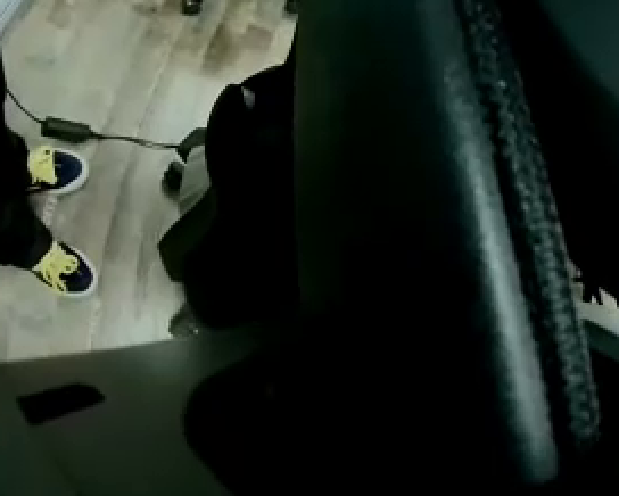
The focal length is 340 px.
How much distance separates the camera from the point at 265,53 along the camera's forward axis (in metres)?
1.124

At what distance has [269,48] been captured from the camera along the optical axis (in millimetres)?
1129

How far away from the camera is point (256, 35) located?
3.643 ft

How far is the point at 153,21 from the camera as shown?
0.968 meters

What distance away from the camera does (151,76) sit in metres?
0.971

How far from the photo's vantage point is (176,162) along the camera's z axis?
0.942m

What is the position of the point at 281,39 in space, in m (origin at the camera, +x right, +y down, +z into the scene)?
(-0.150, -0.732, 1.149)

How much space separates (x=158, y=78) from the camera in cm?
97.9

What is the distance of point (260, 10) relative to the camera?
1.119 m

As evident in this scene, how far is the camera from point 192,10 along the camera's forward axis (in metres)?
0.993

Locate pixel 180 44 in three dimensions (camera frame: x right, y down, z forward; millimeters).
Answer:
(-449, -592, 1007)
